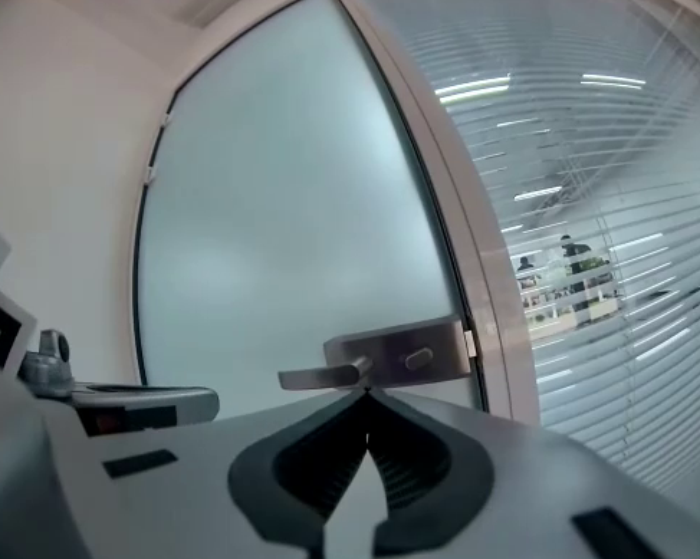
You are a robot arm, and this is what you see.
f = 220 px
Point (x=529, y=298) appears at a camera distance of 189 millimetres.
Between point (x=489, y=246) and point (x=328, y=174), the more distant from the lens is point (x=328, y=174).
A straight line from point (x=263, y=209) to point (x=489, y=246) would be 354 millimetres long.
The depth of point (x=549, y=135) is 189 millimetres.
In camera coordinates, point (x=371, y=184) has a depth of 292 millimetres.
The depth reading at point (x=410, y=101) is 251 millimetres.
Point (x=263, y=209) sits 365 millimetres from the camera.
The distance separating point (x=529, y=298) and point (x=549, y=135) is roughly 229 millimetres.
